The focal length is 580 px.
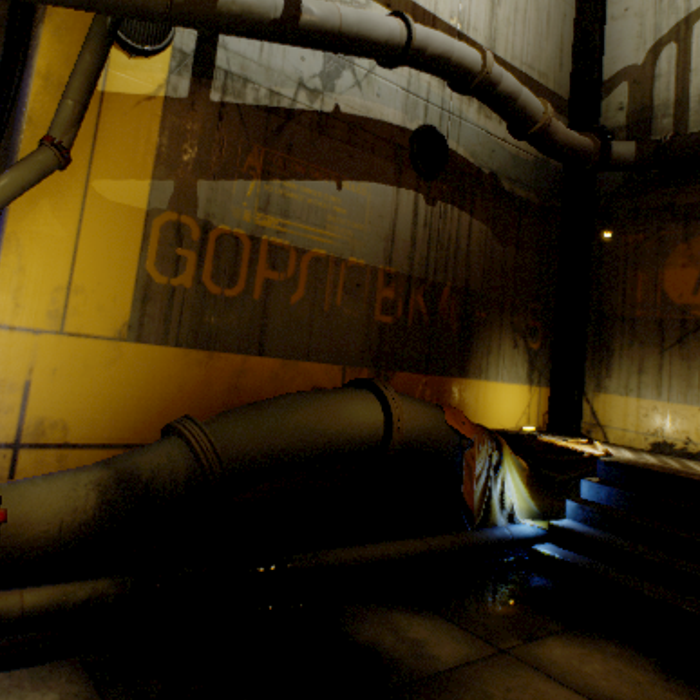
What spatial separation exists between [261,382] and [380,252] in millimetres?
2583

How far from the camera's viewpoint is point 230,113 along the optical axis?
6283 millimetres

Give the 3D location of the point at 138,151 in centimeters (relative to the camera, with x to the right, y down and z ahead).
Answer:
(-221, -208, 558)

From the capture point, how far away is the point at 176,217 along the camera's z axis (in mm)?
5955

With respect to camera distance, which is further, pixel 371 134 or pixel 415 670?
pixel 371 134

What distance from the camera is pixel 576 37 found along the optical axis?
11.2 meters

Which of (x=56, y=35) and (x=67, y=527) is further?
(x=56, y=35)

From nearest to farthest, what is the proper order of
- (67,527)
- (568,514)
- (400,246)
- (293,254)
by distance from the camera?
(67,527)
(293,254)
(568,514)
(400,246)

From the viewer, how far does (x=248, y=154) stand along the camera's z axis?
21.3 ft

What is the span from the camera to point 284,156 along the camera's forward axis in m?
6.86

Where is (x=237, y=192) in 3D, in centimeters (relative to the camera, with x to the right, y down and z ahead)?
(-132, -185, 645)

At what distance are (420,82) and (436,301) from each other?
3294 mm

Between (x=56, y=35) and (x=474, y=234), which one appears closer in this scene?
(x=56, y=35)

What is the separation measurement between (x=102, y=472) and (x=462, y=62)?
6295 millimetres

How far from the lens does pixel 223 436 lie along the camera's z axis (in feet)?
17.4

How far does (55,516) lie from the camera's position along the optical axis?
426cm

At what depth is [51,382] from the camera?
17.3 ft

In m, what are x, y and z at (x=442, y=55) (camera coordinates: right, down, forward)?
(1.12, -3.64, 6.90)

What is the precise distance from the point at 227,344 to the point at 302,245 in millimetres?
1625

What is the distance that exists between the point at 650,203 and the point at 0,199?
10.0 meters

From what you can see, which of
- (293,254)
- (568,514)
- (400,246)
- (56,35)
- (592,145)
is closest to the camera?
(56,35)

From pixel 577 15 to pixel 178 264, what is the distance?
9910mm

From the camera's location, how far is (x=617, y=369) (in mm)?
10648
